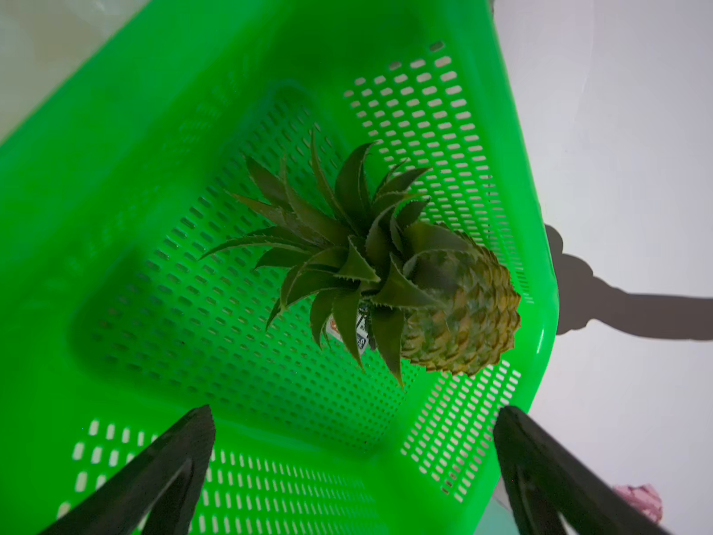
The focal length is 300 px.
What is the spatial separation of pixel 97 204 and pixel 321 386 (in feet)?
0.659

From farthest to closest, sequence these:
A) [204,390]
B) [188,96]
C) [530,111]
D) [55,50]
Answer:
[530,111] → [204,390] → [55,50] → [188,96]

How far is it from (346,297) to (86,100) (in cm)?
10.5

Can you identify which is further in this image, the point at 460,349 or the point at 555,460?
the point at 460,349

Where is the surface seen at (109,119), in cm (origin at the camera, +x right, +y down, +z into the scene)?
(-5.9, -3.3, 6.8)

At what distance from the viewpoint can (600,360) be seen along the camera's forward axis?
38.0 centimetres

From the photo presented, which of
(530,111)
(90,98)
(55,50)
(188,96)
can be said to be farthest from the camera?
(530,111)

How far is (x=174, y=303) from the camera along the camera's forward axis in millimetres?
160

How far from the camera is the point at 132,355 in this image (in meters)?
0.154

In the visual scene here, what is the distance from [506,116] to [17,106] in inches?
8.38

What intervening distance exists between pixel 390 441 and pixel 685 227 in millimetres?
334

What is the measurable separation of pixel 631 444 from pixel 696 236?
10.96 inches

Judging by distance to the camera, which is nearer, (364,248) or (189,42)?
(189,42)

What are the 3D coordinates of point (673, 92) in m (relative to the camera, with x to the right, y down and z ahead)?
(0.252, -0.130, 0.237)

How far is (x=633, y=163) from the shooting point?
0.900 ft

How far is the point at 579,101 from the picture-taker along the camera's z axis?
281 mm

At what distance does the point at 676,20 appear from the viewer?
0.219 m

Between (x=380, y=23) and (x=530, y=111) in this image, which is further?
(x=530, y=111)

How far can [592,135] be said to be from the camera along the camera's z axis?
286 millimetres

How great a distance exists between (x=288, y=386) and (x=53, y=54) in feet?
0.686

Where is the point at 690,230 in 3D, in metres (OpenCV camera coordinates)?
(0.295, -0.031, 0.268)

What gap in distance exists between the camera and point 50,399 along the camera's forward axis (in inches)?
4.82

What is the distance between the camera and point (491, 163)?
0.174 m
